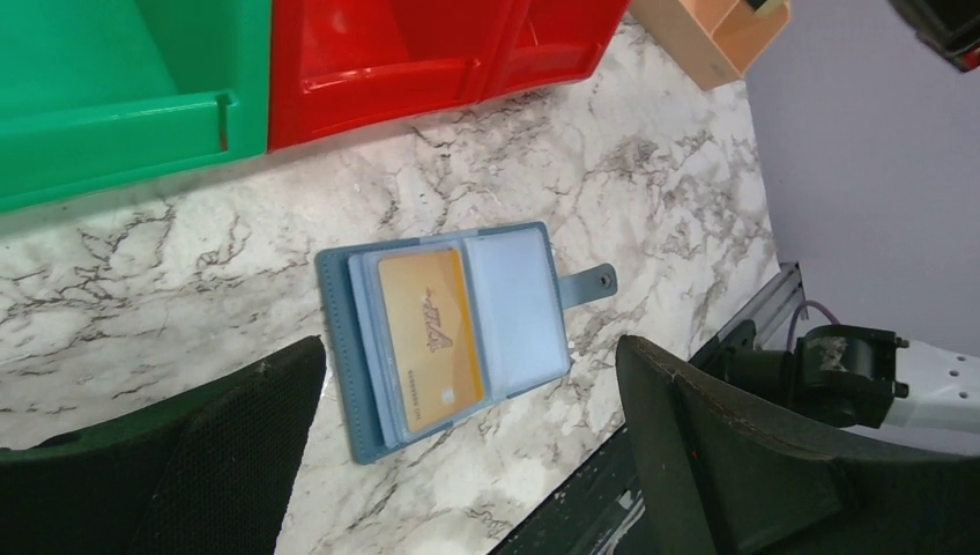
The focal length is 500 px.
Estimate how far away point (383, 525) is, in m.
0.25
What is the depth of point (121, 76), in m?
0.18
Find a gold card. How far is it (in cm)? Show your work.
Pixel: (423, 283)
Edge pixels: (418, 253), (447, 415)
Apparent size = √((447 − 418)² + (415 − 253)²) = 165 px
Physical size ≈ 8.6 cm
Depth = focal length × physical size ÷ apparent size = 500 × 8.6 ÷ 165 = 26.1 cm
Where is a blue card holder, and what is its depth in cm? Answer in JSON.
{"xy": [580, 288], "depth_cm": 34.1}
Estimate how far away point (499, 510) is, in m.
0.30
